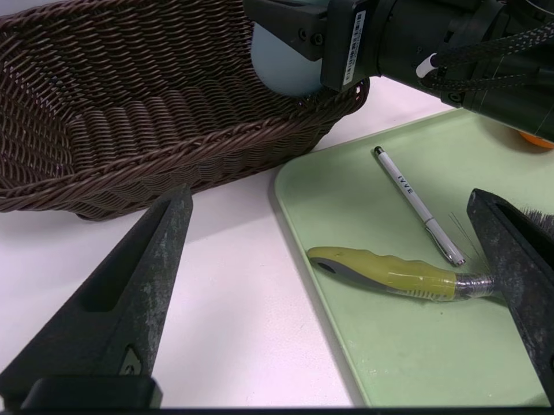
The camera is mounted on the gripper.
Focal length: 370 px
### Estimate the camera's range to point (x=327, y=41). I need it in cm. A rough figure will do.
20 centimeters.

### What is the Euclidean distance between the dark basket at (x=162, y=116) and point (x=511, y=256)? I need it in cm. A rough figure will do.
37 centimeters.

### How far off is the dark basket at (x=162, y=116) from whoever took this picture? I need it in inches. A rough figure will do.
16 inches.

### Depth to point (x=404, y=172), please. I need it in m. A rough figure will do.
0.36 meters.

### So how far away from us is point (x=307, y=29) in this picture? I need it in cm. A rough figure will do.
20 centimeters.

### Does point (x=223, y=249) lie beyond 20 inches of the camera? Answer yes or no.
No.

